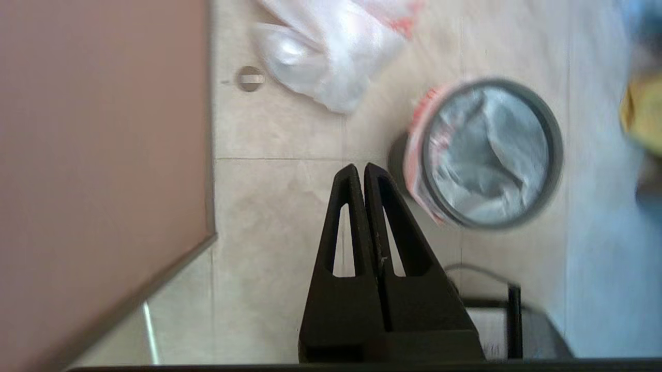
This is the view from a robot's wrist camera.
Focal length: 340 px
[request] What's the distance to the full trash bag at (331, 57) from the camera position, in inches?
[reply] 25.4 inches
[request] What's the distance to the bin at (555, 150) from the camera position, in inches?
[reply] 22.1 inches
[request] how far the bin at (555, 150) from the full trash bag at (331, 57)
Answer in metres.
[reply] 0.433 metres
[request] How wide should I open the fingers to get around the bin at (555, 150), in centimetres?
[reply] 27.0 centimetres
